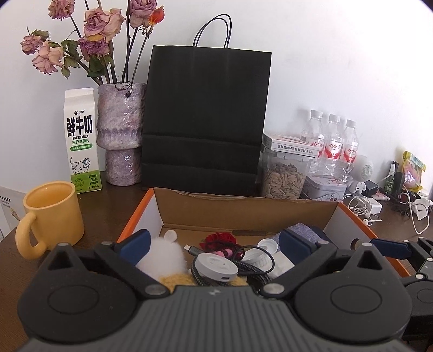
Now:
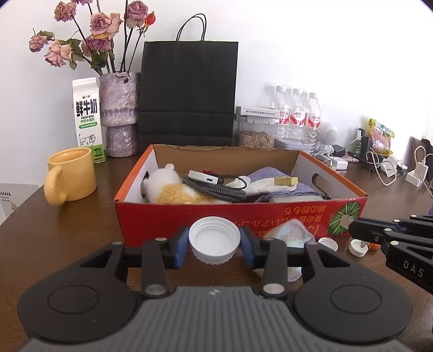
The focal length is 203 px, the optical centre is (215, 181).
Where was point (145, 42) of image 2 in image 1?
[154, 47]
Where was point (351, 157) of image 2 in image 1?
[382, 194]
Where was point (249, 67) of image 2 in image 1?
[280, 85]
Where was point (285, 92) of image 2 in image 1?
[321, 119]
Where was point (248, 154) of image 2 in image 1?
[278, 207]
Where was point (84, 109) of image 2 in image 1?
[76, 127]
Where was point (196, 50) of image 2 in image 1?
[218, 59]
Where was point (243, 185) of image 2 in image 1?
[269, 263]
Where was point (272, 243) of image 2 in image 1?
on the gripper
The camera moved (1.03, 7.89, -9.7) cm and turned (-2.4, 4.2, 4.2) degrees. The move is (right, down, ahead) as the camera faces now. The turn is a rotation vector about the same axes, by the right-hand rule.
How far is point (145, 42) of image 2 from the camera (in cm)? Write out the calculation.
Same point in image 1: (154, 47)
Lens distortion: too large to triangulate
Depth: about 42.2 cm
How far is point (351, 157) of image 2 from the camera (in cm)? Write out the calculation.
Same point in image 1: (382, 194)
Lens distortion: too large to triangulate
Depth: about 67.6 cm
